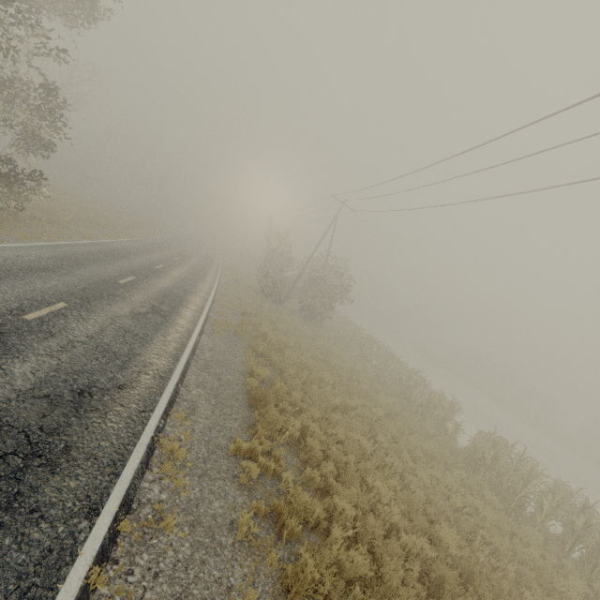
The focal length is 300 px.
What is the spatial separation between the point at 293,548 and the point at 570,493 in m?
14.8

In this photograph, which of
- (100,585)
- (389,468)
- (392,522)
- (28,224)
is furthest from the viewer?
(28,224)

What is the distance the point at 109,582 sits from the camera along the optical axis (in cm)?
350

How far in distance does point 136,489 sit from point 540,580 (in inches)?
385

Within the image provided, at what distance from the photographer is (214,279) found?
24.7m

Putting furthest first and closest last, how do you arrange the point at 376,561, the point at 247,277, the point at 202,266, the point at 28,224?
the point at 247,277 > the point at 202,266 > the point at 28,224 > the point at 376,561

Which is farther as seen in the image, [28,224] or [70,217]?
[70,217]

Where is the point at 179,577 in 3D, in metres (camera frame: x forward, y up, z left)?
(3.92, -3.63, 1.57)

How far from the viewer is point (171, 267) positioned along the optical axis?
2033 cm

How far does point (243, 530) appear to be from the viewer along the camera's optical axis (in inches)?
182

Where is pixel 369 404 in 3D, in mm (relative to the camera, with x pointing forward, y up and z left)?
(13891, -4840, -3234)

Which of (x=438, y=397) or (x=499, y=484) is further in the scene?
(x=438, y=397)

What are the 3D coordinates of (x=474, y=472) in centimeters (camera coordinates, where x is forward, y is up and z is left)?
(1277, -732, -744)

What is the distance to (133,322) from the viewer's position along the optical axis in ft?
31.7

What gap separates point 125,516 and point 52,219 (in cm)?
1873

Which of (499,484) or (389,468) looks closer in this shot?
(389,468)

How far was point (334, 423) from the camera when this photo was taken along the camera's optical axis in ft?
34.0

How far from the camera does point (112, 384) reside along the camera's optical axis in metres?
6.44

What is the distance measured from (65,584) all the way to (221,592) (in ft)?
6.16

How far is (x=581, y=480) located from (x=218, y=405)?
30.8 m

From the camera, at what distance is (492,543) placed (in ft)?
26.6

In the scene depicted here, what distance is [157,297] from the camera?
43.3 ft
